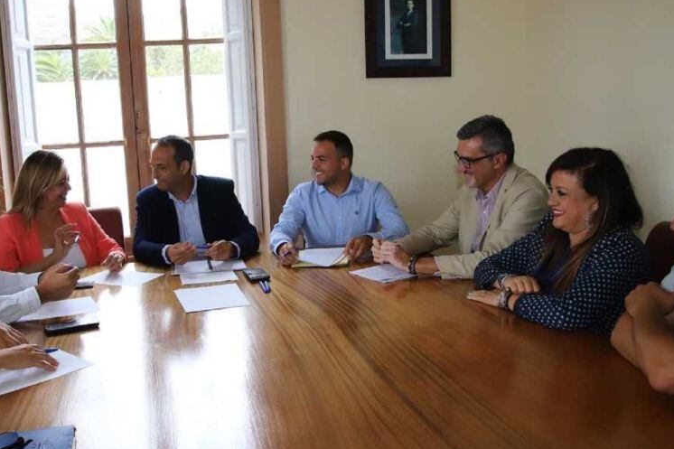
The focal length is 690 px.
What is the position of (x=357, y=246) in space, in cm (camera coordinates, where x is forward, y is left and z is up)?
(279, -8, -9)

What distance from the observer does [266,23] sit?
376 centimetres

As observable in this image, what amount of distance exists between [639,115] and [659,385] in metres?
2.15

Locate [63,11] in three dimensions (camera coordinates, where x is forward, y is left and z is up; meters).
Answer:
(3.86, 1.59, 1.24)

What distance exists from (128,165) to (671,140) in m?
2.86

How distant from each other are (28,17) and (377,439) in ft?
11.1

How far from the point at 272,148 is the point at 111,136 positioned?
3.29ft

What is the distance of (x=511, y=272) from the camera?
7.70 ft

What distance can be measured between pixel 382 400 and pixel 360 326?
19.7 inches

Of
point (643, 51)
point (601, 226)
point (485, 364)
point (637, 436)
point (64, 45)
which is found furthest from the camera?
point (64, 45)

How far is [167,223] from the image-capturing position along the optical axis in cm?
314

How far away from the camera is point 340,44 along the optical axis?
391cm

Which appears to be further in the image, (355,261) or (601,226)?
(355,261)

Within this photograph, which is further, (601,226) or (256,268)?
(256,268)

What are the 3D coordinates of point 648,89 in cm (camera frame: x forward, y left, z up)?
(322, -141, 61)

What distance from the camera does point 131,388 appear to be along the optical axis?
5.10 ft

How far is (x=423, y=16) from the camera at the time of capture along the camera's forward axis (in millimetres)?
3997

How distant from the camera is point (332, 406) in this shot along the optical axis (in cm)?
144

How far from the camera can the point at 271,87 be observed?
383 cm

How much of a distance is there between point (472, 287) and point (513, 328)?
46 cm

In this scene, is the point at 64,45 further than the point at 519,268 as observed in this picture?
Yes

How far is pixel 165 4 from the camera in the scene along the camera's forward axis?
13.1 ft

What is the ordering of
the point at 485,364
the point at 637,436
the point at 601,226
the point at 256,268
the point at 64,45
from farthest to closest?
the point at 64,45
the point at 256,268
the point at 601,226
the point at 485,364
the point at 637,436
